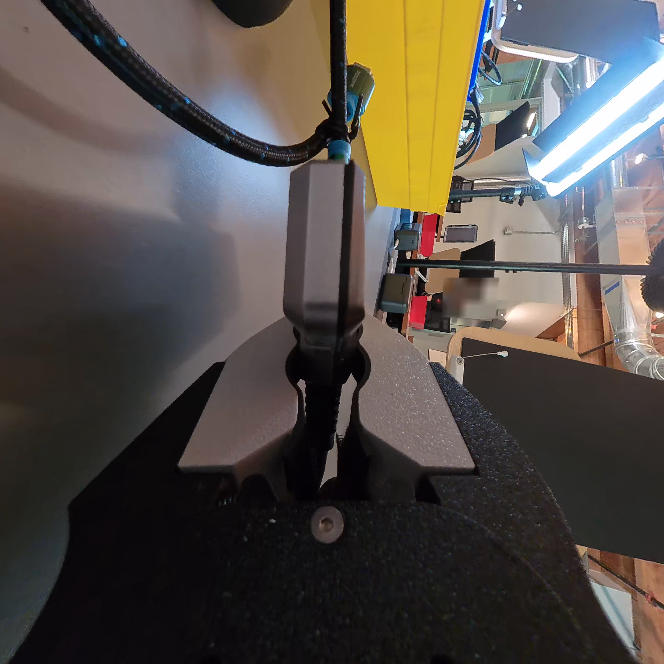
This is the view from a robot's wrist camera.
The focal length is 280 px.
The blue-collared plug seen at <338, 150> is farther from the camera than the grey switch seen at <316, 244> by 47 mm.
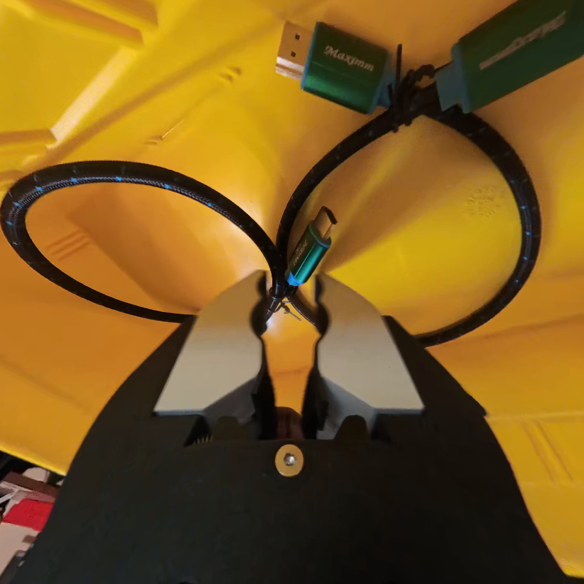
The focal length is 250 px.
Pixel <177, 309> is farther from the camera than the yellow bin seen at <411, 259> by 55 mm.
